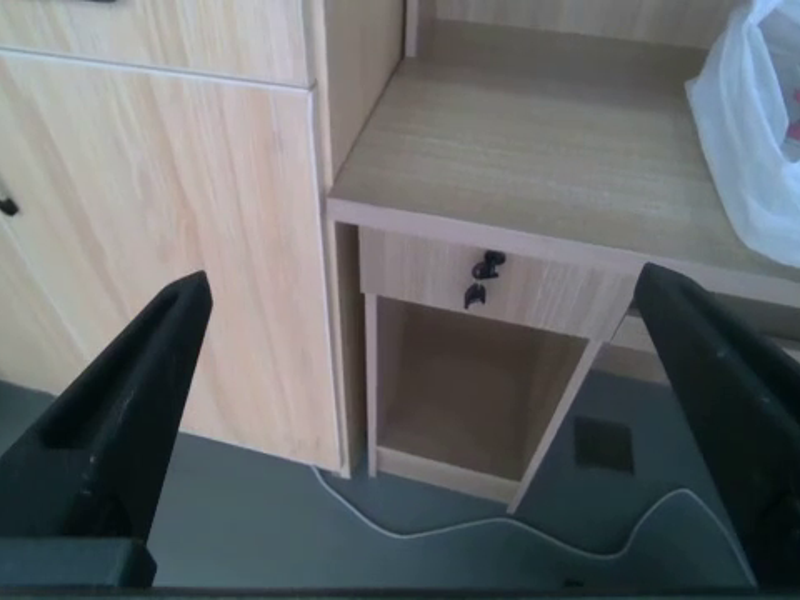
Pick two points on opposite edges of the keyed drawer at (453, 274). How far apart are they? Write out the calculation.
Actual size ~ 26.8 cm
Endpoints: (360, 256), (625, 309)
Apparent size = sqrt((625 - 360)**2 + (309 - 256)**2) = 270 px
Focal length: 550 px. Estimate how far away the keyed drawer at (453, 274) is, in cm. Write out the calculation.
Depth = focal length * actual size / apparent size = 550 * 26.8 / 270 = 54.6 cm
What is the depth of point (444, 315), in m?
1.08
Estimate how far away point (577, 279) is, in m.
0.52
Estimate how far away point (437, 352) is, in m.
1.03
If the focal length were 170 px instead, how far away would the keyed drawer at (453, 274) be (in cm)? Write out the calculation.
Depth = focal length * actual size / apparent size = 170 * 26.8 / 270 = 16.9 cm
